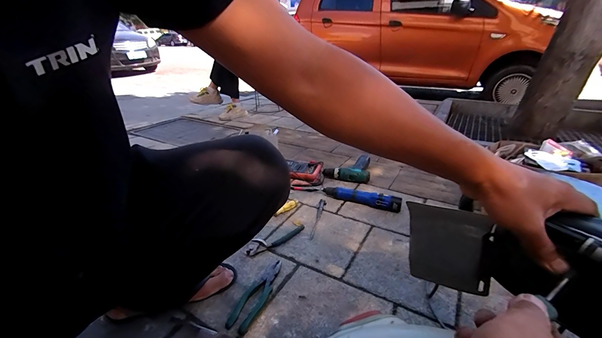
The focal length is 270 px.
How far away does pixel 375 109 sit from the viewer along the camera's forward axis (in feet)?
0.974

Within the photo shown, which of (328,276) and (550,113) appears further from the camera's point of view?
(550,113)

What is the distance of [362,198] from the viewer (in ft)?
3.083

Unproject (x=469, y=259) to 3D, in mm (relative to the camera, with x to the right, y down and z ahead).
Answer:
(246, 133, 397)

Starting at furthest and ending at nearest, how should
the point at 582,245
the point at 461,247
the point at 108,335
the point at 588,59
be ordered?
the point at 588,59 > the point at 108,335 > the point at 461,247 > the point at 582,245

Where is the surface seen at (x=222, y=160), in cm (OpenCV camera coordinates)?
(-10.9, -1.1, 37.9)

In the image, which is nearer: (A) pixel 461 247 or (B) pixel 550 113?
(A) pixel 461 247

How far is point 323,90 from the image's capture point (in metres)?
0.293

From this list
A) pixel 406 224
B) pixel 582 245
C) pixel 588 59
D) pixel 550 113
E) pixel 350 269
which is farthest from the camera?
pixel 550 113

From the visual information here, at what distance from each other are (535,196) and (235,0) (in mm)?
359

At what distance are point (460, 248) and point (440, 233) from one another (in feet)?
0.110

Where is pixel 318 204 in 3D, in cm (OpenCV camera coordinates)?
(6.1, 12.4, 95.4)

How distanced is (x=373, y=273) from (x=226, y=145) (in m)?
0.497

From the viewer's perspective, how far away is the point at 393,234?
2.644 ft

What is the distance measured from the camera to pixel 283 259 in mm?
727

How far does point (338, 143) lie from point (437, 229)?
1119mm

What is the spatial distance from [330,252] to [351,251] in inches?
2.32

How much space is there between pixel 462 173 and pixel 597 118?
2.119 m

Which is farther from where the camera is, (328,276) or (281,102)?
(328,276)

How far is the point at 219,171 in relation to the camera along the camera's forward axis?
1.225 ft

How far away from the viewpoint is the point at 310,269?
27.32 inches

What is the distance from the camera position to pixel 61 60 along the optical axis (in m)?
0.180

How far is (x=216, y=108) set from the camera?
87.69 inches
